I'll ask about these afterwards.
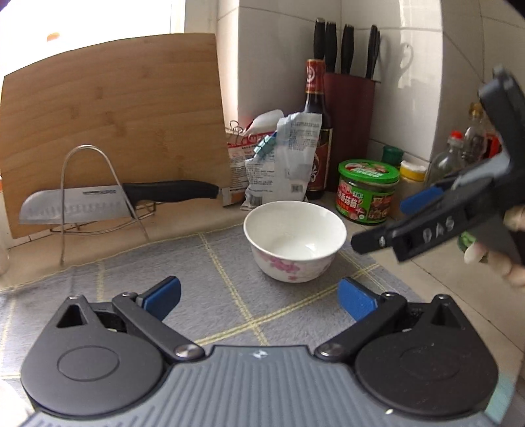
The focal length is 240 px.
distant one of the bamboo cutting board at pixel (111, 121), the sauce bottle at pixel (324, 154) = The sauce bottle
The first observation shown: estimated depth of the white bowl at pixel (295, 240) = 30.8 cm
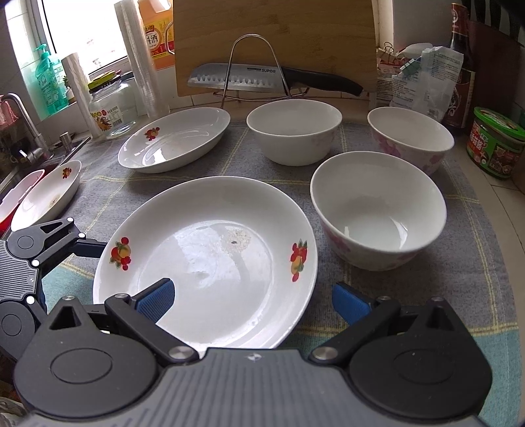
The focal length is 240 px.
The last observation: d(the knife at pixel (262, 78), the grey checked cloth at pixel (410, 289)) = 36.0 cm
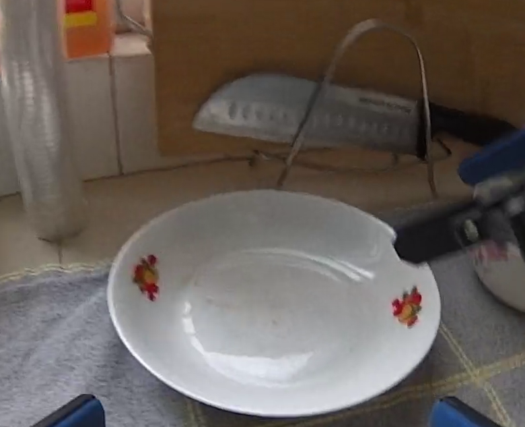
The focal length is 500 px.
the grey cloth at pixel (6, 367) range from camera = 24.0 cm
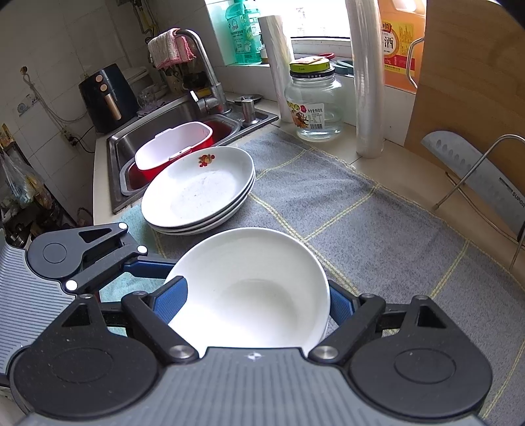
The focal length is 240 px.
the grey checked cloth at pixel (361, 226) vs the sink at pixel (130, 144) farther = The sink
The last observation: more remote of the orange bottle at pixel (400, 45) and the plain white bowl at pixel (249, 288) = The orange bottle
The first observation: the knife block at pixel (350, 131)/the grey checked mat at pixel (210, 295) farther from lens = The knife block
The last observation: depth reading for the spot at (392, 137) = 37.8 cm
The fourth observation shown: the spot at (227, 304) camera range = 15.6 cm
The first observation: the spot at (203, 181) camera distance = 33.6 cm
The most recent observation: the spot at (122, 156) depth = 80.2 cm
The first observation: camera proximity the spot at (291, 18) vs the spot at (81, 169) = The spot at (81, 169)
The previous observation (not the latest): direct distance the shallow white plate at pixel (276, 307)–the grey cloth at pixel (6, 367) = 15.9 cm
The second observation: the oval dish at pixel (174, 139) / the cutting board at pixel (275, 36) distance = 24.4 cm
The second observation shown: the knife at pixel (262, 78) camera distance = 34.7 cm
